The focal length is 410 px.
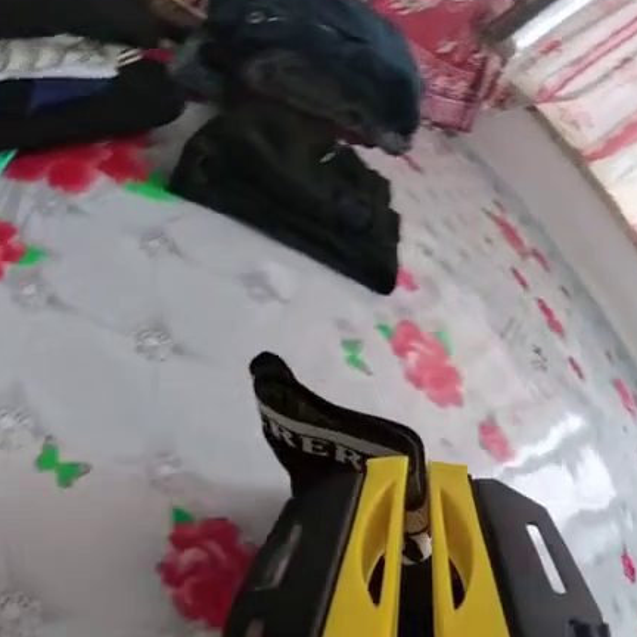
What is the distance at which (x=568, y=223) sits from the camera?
74.41 inches

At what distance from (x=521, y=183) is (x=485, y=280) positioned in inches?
47.86

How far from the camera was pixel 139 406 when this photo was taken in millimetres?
360

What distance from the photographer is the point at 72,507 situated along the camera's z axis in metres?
0.271

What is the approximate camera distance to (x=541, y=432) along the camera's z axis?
77.7 cm

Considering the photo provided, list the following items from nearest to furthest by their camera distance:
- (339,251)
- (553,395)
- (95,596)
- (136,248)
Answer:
(95,596) < (136,248) < (339,251) < (553,395)

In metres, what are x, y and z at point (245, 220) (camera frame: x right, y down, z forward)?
(-0.104, -0.140, 0.601)

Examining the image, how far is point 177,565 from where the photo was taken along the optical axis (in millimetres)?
283

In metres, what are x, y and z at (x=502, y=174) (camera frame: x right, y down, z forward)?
(0.891, -0.801, 2.031)

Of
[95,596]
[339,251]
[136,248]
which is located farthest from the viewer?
[339,251]

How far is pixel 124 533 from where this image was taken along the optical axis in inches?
11.01

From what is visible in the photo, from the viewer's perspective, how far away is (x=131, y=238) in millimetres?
479

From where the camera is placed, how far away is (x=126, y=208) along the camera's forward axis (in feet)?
1.651

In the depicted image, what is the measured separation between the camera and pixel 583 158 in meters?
1.804

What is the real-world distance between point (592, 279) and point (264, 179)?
1.942m

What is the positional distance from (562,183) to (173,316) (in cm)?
205.9

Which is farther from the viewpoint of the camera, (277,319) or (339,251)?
(339,251)

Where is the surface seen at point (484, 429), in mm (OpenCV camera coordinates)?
(280, 180, 646)

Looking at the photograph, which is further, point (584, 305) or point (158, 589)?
point (584, 305)

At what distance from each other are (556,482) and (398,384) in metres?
0.437

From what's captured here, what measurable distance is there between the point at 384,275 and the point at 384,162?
0.592 metres

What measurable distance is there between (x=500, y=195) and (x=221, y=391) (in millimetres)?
1862
